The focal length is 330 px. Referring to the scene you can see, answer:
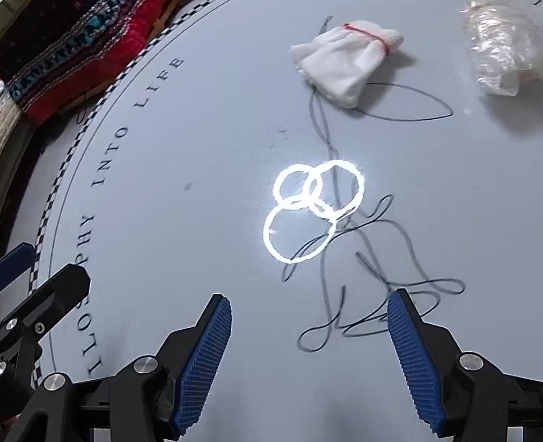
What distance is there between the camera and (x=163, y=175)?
283mm

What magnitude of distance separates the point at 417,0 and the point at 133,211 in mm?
342

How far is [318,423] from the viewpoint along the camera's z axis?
154 millimetres

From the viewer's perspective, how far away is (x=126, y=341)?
0.230 m

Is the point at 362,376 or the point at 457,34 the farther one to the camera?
the point at 457,34

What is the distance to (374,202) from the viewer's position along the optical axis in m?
0.191

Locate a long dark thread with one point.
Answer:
[364,284]

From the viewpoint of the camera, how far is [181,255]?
0.780 feet

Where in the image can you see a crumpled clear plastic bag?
(507, 48)

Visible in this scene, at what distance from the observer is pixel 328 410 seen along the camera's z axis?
0.508 ft

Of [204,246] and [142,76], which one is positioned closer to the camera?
[204,246]

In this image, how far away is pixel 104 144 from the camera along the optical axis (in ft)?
1.182

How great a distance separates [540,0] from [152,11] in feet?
5.318

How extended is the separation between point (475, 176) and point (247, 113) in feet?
0.613

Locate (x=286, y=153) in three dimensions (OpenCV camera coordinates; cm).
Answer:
(1.1, -4.8, 23.4)

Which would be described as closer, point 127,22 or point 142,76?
point 142,76

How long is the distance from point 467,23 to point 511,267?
0.176 meters

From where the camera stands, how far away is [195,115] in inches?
11.79

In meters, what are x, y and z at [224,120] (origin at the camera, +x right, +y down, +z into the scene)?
(-0.043, -0.087, 0.278)
